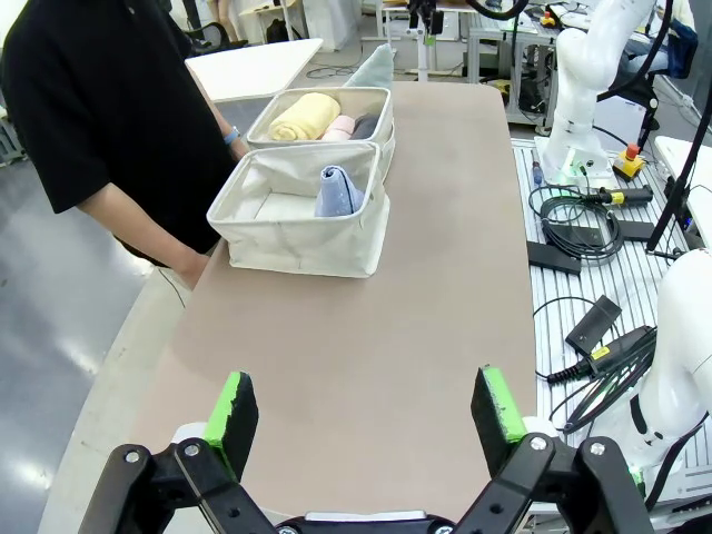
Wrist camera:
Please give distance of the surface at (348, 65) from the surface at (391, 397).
about 389.2 cm

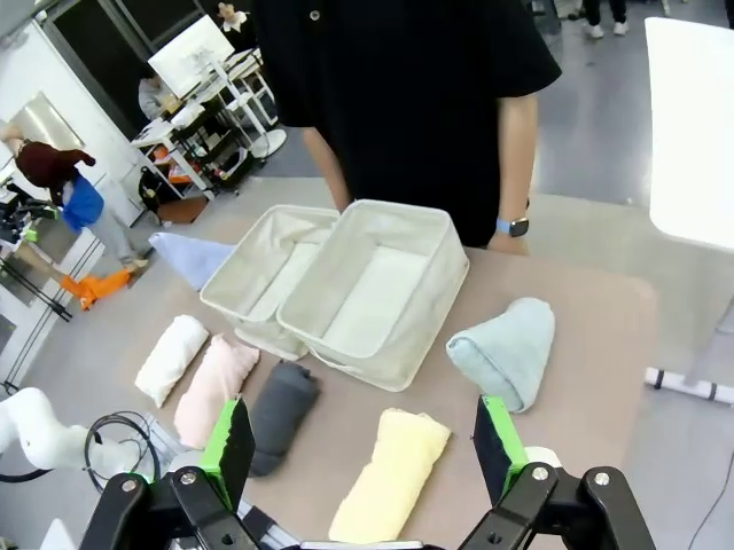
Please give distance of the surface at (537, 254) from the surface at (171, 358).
about 152.1 cm

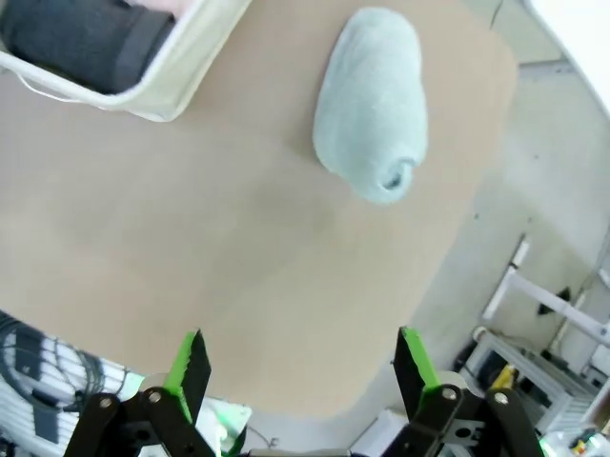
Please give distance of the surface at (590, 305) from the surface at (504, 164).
about 188.5 cm

